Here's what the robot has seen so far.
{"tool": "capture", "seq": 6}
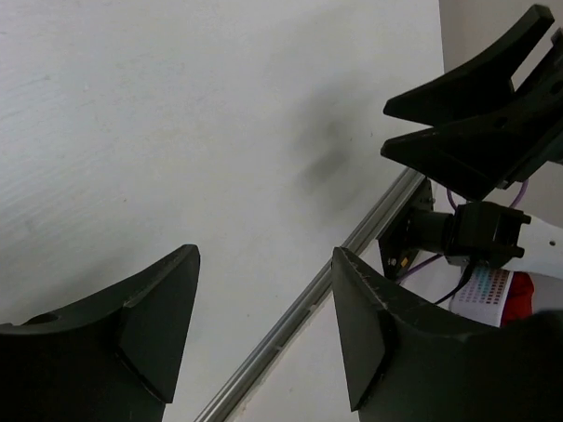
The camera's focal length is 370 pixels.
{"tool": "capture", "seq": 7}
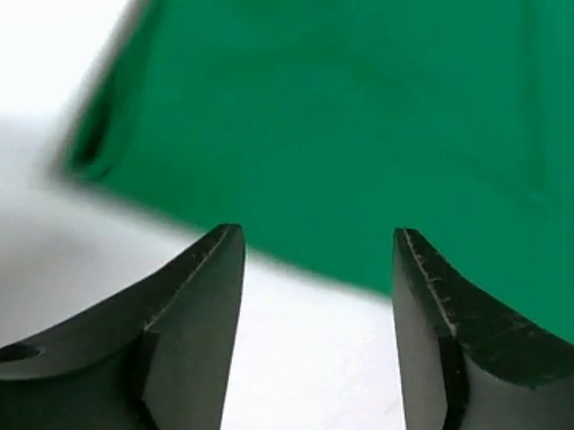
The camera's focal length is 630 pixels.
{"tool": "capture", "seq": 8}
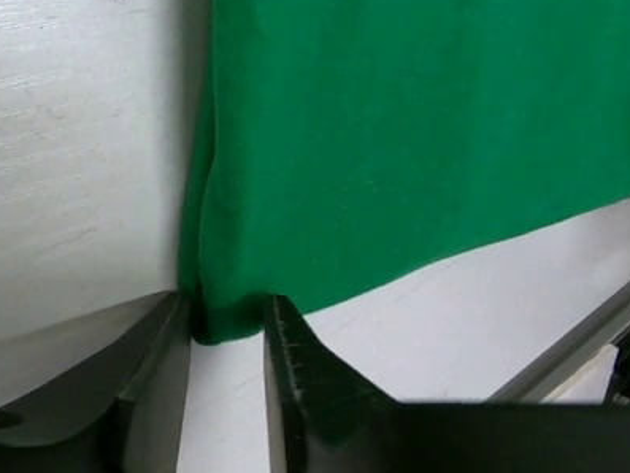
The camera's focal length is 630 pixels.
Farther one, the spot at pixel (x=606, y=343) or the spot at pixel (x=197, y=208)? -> The spot at pixel (x=606, y=343)
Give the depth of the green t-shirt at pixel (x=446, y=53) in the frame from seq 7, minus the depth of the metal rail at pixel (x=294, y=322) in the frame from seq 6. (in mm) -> -90mm
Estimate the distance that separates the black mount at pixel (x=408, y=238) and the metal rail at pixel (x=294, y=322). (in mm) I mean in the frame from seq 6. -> 255mm
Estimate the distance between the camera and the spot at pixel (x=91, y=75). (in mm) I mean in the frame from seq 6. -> 202mm
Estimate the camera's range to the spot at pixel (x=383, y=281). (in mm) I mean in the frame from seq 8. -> 200mm
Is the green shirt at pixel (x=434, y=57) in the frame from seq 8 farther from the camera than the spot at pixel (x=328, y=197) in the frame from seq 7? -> No
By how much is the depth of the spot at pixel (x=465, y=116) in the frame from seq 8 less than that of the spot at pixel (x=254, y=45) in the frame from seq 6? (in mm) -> 90mm
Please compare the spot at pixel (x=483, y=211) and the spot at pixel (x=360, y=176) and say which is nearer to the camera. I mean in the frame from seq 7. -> The spot at pixel (x=360, y=176)
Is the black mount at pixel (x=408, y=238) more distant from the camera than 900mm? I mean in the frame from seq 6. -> No
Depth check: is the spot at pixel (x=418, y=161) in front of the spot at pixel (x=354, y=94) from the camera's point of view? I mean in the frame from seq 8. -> No
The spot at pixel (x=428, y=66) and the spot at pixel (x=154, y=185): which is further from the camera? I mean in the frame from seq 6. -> The spot at pixel (x=428, y=66)
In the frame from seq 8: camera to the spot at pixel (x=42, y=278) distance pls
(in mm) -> 117mm
